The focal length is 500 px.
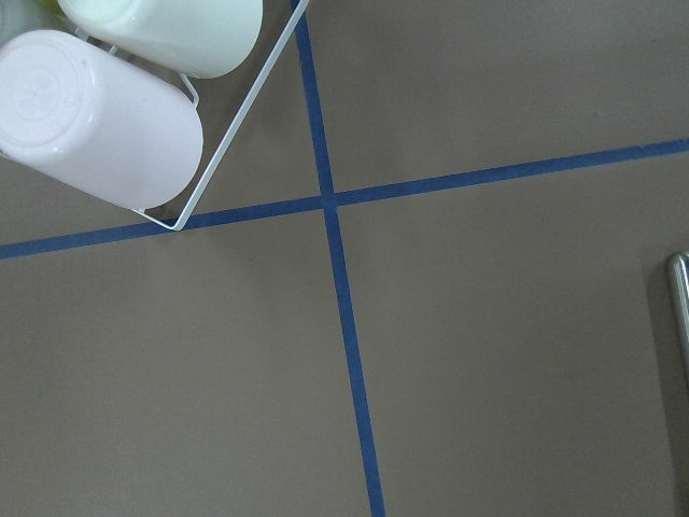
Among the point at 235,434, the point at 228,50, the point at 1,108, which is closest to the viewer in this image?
the point at 1,108

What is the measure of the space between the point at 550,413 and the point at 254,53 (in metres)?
0.34

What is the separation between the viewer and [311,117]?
14.51 inches

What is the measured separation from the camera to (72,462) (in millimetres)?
360

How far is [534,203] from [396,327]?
13.6 cm

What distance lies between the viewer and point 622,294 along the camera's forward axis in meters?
0.36

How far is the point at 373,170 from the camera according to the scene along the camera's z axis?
0.37m

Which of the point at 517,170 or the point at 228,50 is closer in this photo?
the point at 228,50

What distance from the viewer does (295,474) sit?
1.185 feet

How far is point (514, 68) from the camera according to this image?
0.37 m

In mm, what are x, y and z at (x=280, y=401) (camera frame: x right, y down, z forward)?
(-47, 101, 363)

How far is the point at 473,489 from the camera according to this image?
362 millimetres

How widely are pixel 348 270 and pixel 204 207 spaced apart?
0.378ft

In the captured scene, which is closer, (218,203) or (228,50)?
(228,50)

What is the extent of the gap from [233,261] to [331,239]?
73 millimetres

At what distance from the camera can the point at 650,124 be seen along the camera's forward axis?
0.37 metres

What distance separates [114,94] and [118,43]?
0.110 ft

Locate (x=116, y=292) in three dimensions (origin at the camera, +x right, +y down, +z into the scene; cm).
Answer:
(-16.6, 2.2, 36.4)

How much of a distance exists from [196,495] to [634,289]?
1.154 feet

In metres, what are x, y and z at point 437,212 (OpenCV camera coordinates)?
(0.068, -0.036, 0.367)

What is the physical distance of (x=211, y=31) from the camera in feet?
0.83

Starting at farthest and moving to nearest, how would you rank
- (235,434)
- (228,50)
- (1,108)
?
(235,434) > (228,50) > (1,108)

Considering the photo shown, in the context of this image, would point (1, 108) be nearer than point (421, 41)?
Yes
